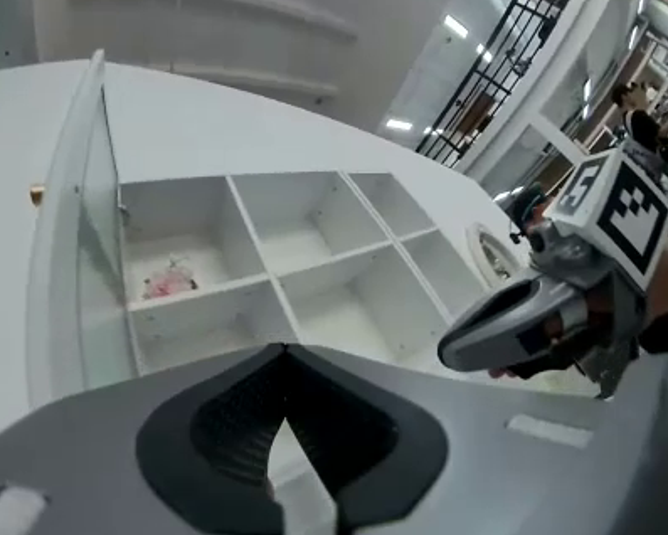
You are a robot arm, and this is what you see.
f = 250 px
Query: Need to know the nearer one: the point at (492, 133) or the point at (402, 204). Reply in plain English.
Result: The point at (402, 204).
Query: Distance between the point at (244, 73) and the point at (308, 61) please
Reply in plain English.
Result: Around 1.25 m, point to point.
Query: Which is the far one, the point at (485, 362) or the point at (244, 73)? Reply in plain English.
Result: The point at (244, 73) sits farther back.
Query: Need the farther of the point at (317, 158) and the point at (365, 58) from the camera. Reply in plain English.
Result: The point at (365, 58).
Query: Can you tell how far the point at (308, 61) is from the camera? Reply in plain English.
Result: Roughly 3.76 m.
